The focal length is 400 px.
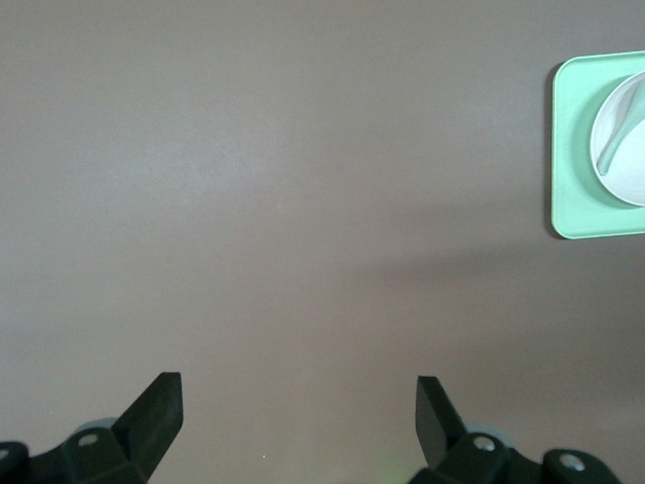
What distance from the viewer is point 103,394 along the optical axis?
0.667 meters

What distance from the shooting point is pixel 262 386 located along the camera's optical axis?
66.2 centimetres

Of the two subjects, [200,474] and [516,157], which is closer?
[516,157]

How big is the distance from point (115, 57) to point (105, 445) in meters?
0.635

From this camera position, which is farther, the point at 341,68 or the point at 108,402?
the point at 108,402

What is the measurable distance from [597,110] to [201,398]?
0.770m

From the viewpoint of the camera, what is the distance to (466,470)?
0.093m

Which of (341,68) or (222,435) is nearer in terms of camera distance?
(341,68)

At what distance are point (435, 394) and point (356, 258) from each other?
496 millimetres

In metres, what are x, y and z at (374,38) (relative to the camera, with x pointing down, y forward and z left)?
(-0.296, 0.579, -0.075)

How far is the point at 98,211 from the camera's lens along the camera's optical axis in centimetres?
62.1

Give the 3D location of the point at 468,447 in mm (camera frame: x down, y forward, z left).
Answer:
(54, 102, -38)

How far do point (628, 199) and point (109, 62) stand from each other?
804 mm

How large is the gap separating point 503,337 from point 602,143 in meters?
0.334

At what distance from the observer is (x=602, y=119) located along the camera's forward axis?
0.589 metres

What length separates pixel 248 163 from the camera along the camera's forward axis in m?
0.608

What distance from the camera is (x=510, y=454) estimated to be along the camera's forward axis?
103 mm

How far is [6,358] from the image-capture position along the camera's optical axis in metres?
0.659

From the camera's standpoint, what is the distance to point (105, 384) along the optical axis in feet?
2.181

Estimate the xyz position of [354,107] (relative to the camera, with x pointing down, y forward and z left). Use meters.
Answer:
(-0.200, 0.594, -0.048)

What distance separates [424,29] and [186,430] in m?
0.744
